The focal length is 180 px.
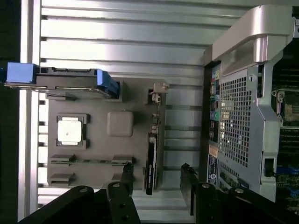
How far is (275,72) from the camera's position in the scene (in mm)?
337

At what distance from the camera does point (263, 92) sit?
20.3 cm

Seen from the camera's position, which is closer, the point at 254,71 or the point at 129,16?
the point at 254,71

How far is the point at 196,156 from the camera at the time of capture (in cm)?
35.9

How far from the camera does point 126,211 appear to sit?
7.8cm

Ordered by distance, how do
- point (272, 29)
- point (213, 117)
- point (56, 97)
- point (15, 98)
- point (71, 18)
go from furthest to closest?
point (15, 98) → point (71, 18) → point (213, 117) → point (56, 97) → point (272, 29)

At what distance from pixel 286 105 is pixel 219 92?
0.478 ft

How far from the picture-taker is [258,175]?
195 millimetres

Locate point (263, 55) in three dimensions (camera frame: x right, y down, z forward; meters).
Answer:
(0.121, -0.062, 0.193)

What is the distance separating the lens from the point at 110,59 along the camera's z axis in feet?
1.15

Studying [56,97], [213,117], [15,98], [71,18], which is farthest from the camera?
[15,98]

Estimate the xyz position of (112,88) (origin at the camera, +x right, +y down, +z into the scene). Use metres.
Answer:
(-0.051, -0.036, 0.260)

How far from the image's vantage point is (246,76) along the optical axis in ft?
0.74

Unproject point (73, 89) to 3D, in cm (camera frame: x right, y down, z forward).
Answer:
(-8.3, -2.7, 20.1)

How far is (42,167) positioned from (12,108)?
111.0 cm

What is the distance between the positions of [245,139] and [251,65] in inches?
3.47

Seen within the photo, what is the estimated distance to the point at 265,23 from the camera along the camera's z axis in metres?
0.19

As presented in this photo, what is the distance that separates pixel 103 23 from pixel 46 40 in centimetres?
11.5

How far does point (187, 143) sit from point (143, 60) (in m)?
0.18

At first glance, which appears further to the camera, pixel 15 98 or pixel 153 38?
pixel 15 98

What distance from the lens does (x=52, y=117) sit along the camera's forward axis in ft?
1.12

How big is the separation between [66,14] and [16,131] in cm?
116.3

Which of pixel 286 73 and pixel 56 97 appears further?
pixel 286 73
